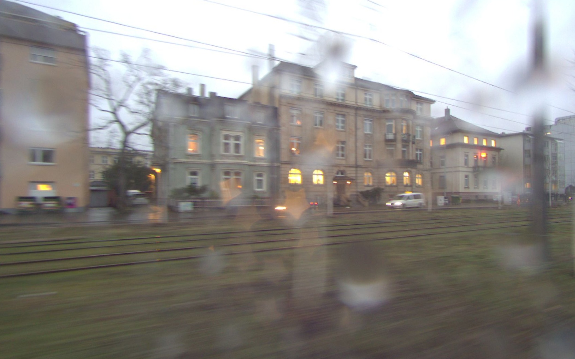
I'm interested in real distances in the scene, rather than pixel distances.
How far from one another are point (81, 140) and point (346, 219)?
26021 millimetres

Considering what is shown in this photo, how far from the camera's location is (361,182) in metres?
47.9

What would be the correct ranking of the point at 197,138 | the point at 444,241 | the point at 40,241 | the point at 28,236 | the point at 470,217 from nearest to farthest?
the point at 444,241
the point at 40,241
the point at 28,236
the point at 470,217
the point at 197,138

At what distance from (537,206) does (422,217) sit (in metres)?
11.0

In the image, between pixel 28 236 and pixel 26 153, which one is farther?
pixel 26 153

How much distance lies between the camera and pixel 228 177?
124ft

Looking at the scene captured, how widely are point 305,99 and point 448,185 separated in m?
62.8

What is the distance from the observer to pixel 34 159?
33.2 metres

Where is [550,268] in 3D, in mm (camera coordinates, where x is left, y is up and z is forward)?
(-4872, -1589, 5983)

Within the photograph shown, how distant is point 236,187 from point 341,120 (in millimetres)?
18459

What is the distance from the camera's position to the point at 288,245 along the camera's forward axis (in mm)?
9422

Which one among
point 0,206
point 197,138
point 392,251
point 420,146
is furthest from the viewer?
point 420,146

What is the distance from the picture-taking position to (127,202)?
1310 inches

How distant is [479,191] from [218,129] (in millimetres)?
49959

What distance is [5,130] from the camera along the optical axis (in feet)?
93.3

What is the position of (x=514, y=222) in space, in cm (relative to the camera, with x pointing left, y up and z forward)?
(-1017, -184, 1456)

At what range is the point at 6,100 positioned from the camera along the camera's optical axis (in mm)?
28495

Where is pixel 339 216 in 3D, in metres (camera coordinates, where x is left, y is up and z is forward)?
(-3.02, -2.05, 19.18)

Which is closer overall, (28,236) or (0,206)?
(28,236)

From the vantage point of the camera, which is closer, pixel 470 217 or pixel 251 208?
pixel 470 217

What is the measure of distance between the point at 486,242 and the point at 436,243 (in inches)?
60.0

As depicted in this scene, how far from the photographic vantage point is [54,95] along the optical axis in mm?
30060

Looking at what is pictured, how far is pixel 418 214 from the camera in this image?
64.7ft
